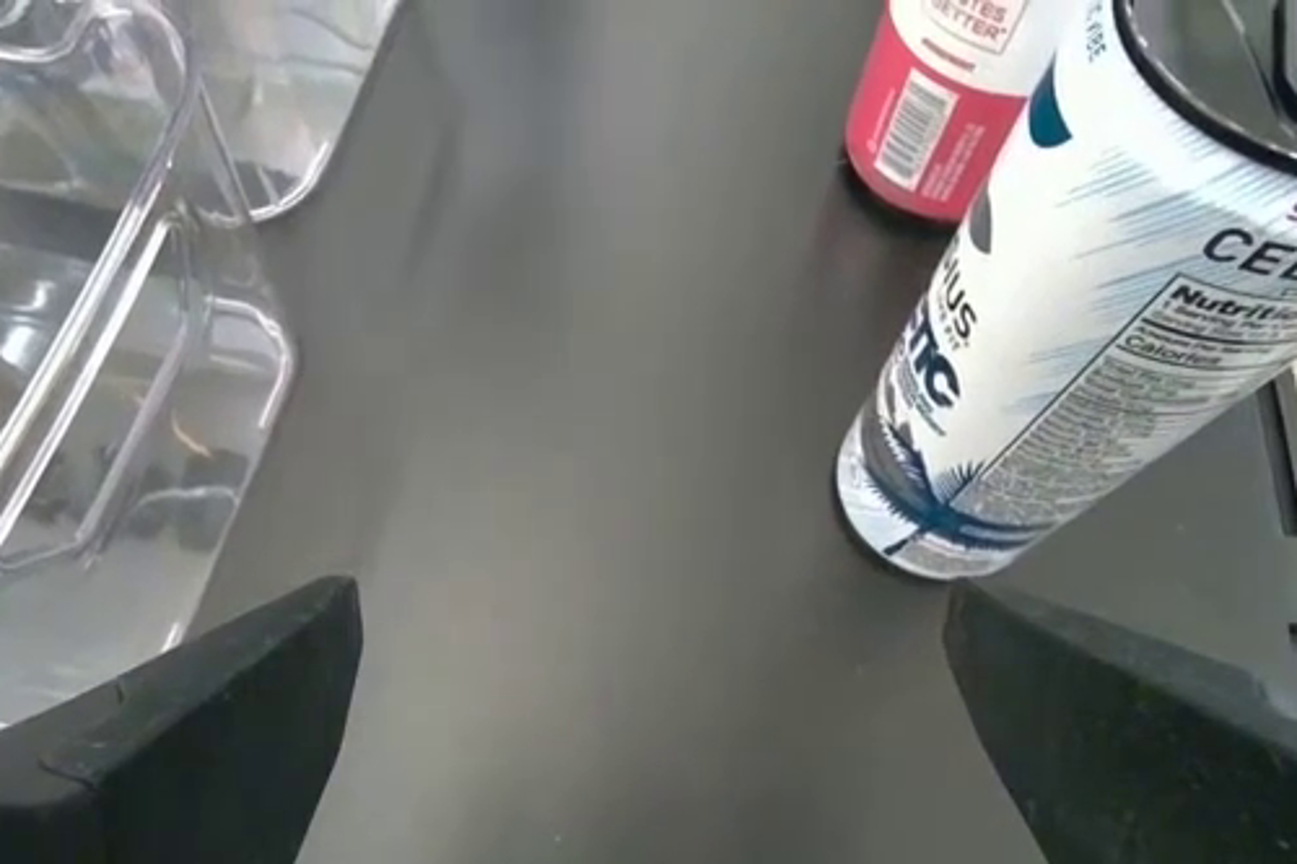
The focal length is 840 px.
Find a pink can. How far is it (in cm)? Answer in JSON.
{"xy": [963, 50], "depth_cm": 21.7}
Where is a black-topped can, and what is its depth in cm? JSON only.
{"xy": [1181, 234], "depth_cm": 10.6}
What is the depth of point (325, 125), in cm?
29.0
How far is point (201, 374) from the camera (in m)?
0.253
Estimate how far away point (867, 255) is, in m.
0.271
